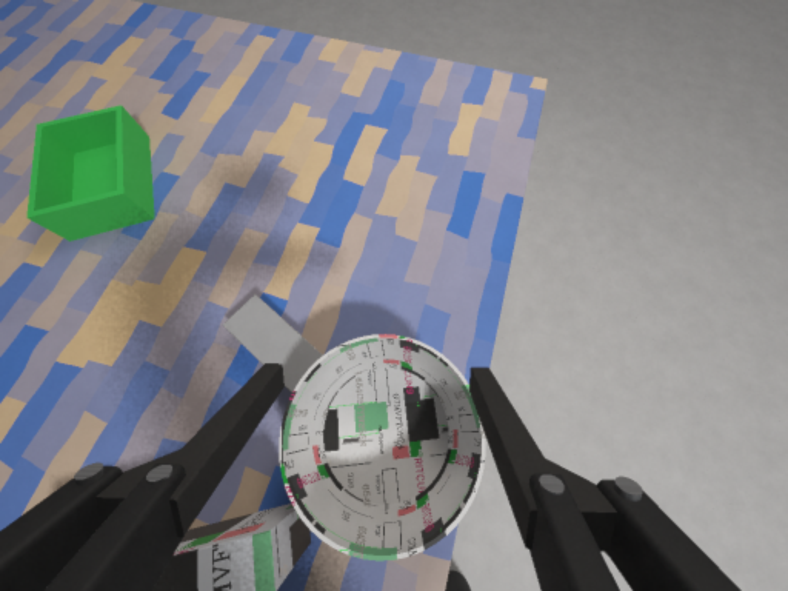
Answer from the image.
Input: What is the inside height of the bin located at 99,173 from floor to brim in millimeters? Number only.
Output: 42
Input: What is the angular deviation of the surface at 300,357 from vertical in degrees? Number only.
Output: 90
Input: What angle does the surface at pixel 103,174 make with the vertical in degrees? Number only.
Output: 90
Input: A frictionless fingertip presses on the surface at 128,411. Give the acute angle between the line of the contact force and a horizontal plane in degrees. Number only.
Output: 90
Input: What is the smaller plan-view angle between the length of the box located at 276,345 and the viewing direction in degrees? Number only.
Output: 48
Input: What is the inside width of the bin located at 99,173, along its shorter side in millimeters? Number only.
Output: 86
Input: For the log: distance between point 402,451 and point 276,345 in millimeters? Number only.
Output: 155
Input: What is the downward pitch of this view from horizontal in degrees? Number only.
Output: 69
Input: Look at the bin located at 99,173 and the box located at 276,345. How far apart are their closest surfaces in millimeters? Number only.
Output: 188
